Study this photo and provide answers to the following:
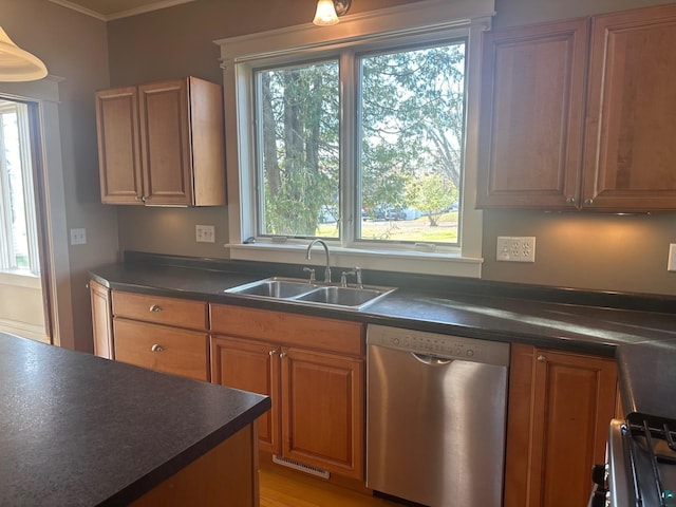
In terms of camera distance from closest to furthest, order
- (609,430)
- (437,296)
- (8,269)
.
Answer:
(609,430)
(437,296)
(8,269)

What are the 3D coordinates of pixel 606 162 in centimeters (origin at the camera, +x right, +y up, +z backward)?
(100, 34, -172)

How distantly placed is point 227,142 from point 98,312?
1.34 m

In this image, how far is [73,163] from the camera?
10.2 feet

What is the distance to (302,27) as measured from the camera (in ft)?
8.42

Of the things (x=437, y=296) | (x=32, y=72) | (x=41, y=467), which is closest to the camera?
(x=41, y=467)

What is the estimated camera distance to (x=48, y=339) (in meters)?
3.27

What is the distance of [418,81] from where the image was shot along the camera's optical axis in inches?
95.1

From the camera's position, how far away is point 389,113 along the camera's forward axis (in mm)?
2504

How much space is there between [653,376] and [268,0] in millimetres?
2604

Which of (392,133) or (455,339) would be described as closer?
(455,339)

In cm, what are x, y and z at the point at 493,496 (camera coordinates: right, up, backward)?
(61, -95, -179)

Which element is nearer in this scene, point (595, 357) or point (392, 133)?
point (595, 357)

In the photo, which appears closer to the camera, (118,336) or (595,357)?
(595,357)

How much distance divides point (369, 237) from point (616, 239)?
1220 millimetres

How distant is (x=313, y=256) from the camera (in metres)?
2.71

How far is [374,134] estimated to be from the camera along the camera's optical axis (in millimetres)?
2562

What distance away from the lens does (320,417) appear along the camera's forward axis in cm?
211

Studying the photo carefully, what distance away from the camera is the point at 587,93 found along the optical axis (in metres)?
1.72

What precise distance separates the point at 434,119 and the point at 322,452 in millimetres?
1732

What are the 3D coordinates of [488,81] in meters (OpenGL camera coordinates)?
(0.61, 0.70, -1.88)

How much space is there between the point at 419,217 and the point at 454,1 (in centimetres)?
105

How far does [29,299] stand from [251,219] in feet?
8.35
